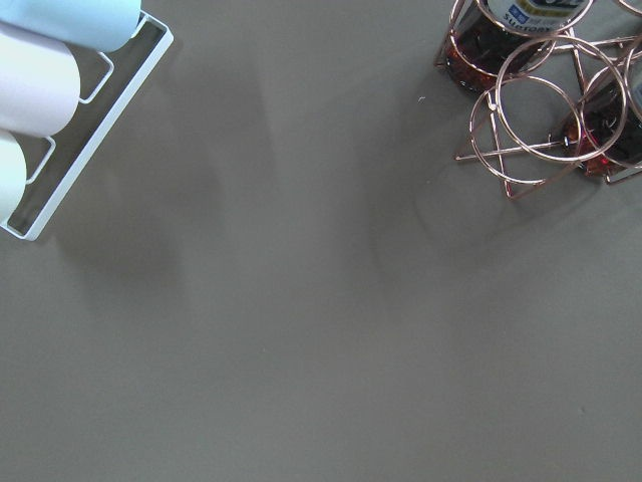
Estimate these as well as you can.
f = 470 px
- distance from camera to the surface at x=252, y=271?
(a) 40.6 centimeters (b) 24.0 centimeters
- a
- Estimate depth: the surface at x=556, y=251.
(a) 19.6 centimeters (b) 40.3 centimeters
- b
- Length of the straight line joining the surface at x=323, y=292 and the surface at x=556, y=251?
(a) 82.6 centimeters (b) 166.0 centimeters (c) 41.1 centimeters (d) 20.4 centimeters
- d
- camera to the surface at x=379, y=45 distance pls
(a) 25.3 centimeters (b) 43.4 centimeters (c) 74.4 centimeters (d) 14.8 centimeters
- b
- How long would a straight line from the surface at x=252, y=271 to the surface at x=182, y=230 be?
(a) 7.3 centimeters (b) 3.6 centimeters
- a
